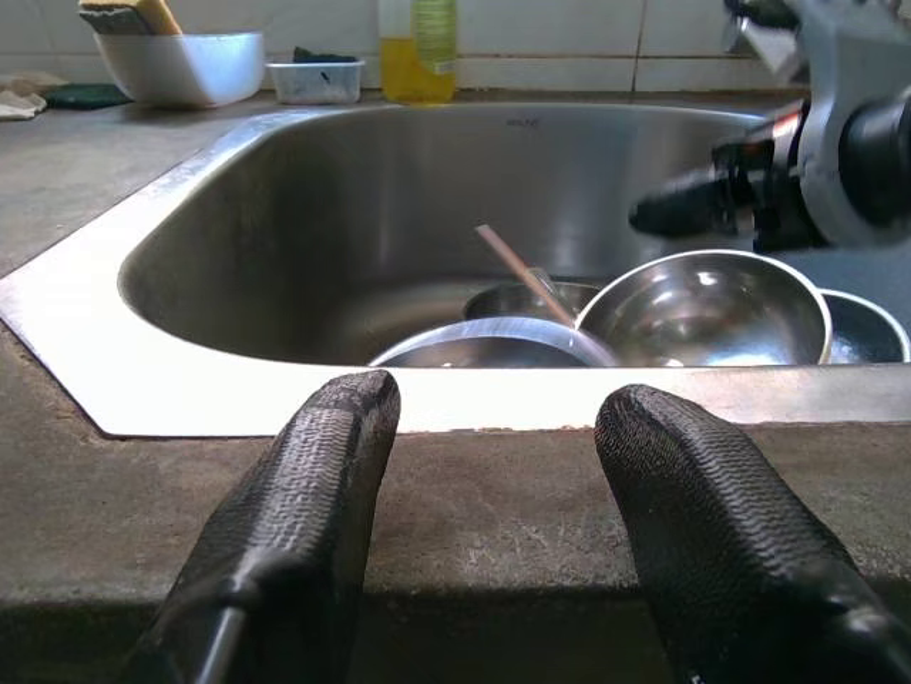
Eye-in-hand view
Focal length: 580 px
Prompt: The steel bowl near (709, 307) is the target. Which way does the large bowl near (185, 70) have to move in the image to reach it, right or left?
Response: right

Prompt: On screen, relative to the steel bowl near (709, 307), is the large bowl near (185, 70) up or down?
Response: up

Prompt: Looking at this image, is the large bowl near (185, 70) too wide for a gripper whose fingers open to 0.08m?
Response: no

